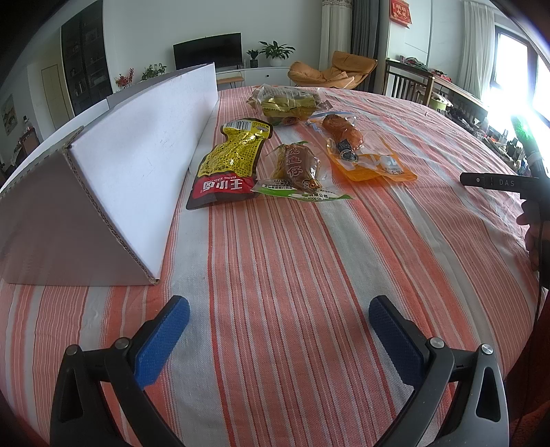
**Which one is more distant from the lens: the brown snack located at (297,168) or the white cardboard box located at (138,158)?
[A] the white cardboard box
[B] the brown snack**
[B]

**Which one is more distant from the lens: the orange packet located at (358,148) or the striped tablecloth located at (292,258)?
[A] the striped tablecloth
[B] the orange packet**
[B]

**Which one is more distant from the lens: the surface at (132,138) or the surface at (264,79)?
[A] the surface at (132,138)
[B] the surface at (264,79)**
[B]

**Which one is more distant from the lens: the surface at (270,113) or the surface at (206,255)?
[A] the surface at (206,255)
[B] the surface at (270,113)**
[B]

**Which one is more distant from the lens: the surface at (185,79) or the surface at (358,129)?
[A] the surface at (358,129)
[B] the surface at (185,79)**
[A]

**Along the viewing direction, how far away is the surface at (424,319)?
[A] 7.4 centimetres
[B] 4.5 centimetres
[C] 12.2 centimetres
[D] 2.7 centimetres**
[C]

